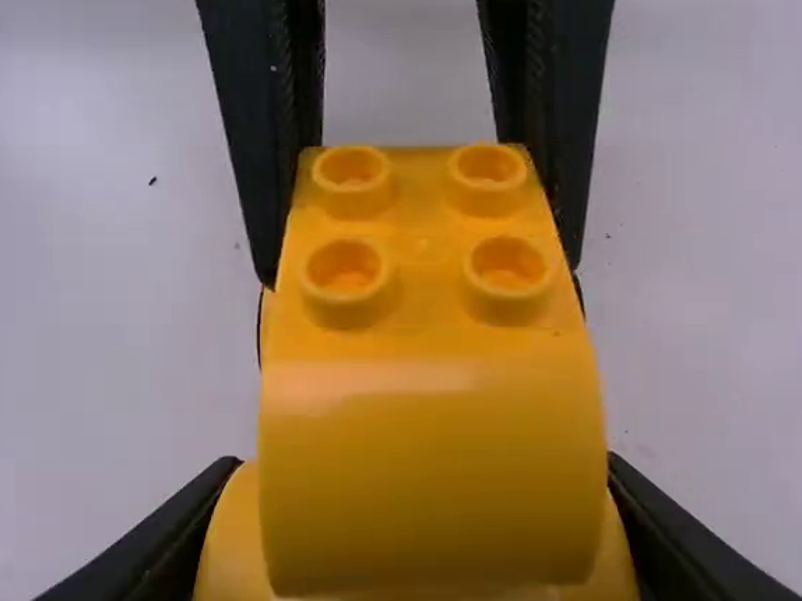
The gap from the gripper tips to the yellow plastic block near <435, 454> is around 0.046 metres.
